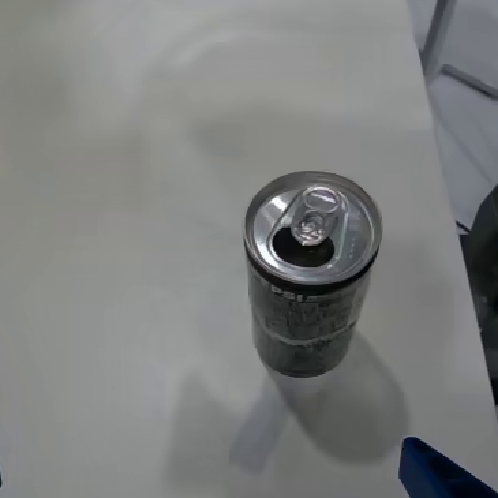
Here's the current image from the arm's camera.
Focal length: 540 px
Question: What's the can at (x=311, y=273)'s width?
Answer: 4.6 centimetres

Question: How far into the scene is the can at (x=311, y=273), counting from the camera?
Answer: 19.7 centimetres

